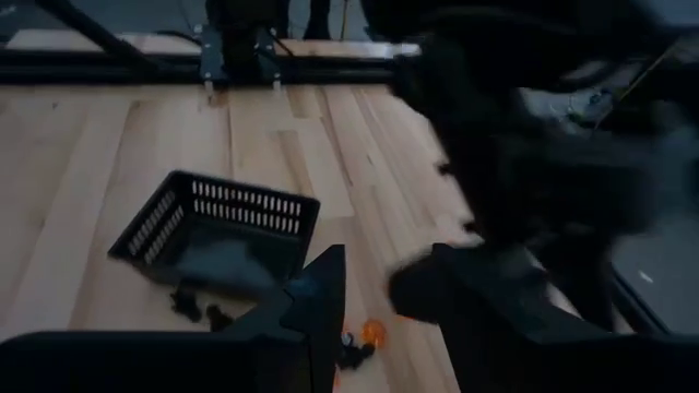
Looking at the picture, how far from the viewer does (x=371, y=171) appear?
486 millimetres

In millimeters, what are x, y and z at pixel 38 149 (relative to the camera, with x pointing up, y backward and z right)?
(59, -419, -376)

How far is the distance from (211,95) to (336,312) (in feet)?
1.821

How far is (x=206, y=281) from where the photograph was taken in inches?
11.57

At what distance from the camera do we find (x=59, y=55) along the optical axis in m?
0.533

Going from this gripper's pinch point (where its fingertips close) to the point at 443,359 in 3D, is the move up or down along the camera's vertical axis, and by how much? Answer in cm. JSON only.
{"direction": "down", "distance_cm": 12.6}

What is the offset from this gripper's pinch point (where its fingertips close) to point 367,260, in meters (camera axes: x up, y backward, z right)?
(-0.047, -0.272, 0.004)

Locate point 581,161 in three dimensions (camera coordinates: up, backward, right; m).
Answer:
(0.017, -0.159, 0.102)

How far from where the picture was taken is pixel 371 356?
309 millimetres

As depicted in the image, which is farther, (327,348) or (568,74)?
(568,74)

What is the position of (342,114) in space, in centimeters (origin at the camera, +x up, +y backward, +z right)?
(13.7, -57.5, -1.9)

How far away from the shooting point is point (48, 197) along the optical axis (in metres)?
0.374

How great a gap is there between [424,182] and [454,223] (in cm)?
7.5

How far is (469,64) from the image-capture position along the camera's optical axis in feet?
0.566

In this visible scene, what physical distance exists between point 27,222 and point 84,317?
13.5 centimetres

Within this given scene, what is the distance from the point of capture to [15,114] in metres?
0.456

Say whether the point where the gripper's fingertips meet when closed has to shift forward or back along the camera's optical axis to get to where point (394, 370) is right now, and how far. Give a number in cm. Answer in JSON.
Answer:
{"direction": "forward", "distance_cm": 19.5}

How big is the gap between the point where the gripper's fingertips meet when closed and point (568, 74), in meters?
0.120

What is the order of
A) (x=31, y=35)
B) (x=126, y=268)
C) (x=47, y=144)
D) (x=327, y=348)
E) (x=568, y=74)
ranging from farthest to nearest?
(x=31, y=35) > (x=47, y=144) > (x=126, y=268) > (x=568, y=74) > (x=327, y=348)

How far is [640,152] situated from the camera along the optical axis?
154mm

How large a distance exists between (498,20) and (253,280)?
0.958 feet

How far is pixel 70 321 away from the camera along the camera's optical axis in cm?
29.0

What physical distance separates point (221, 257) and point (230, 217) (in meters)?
0.046

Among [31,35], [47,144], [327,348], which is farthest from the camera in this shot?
[31,35]

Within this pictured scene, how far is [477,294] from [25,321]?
0.369 metres

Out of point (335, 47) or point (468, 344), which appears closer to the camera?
point (468, 344)

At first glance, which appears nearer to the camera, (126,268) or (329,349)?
(329,349)
